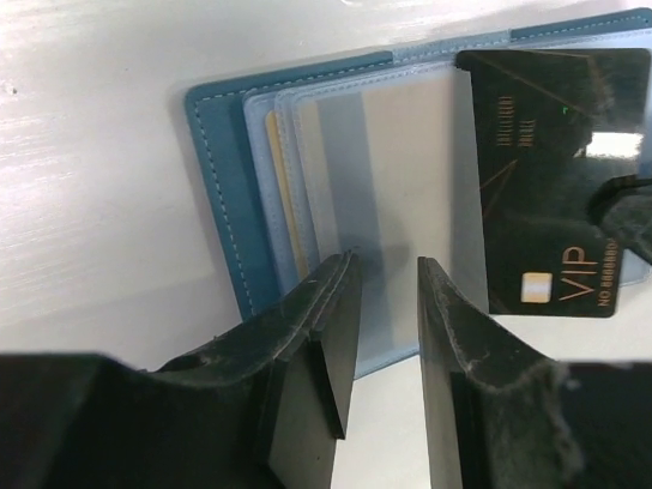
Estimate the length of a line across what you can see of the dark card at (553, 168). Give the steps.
Actual span ≈ 8.2 cm
Edge pixels: (553, 50), (553, 314)
Apparent span = 314 - 50 = 264 px
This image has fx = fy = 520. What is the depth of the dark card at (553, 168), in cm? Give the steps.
Distance from the camera = focal length · actual span / apparent span = 520 · 8.2 / 264 = 16.2 cm
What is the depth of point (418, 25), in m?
0.153
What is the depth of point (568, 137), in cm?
15.0
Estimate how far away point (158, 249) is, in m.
0.135
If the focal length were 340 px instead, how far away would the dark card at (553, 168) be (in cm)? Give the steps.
Distance from the camera = focal length · actual span / apparent span = 340 · 8.2 / 264 = 10.6 cm
